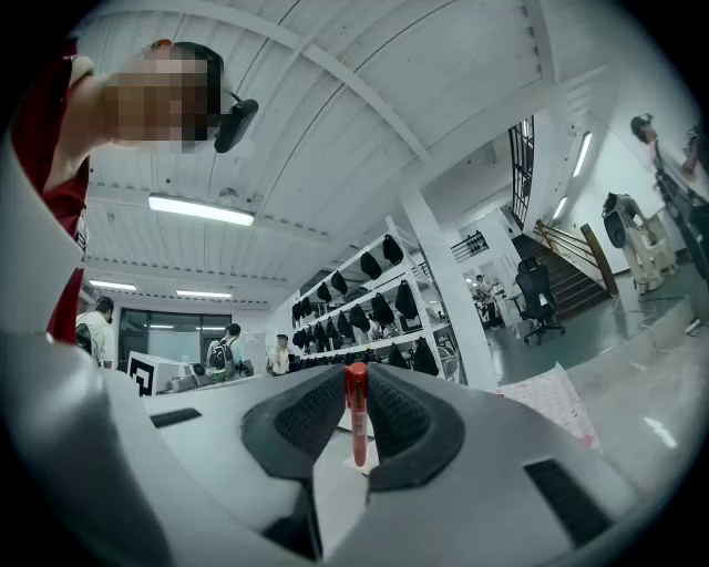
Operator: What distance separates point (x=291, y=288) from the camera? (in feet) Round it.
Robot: about 14 feet
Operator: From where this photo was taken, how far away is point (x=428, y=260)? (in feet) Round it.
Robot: about 5 feet
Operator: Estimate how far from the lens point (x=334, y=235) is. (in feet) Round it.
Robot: about 10 feet
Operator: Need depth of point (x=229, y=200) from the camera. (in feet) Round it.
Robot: about 4 feet
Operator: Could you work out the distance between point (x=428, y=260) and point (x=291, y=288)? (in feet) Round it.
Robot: about 12 feet
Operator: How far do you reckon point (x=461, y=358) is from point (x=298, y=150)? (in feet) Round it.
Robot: about 8 feet
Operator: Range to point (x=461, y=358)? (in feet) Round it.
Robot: about 4 feet
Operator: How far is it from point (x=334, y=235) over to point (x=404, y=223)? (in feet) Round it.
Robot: about 4 feet
